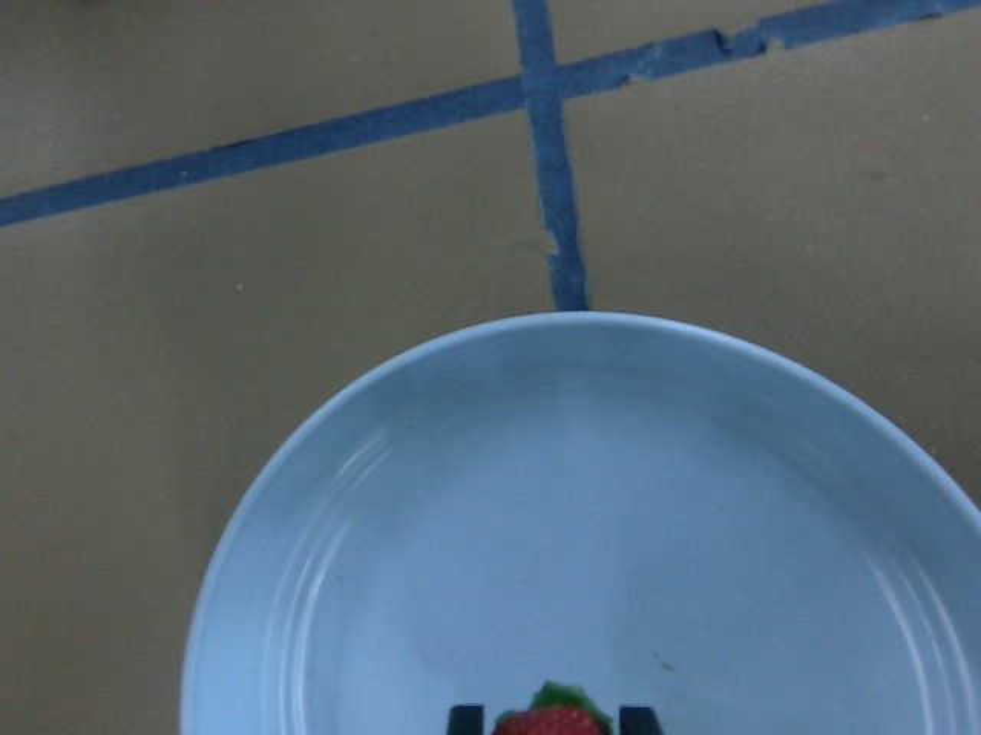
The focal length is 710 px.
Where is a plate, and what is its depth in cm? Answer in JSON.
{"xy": [635, 509], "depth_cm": 17.8}
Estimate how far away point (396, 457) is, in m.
0.186
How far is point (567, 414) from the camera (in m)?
0.180
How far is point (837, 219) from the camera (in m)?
0.175
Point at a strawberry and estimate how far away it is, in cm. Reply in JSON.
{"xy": [563, 711], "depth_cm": 14.7}
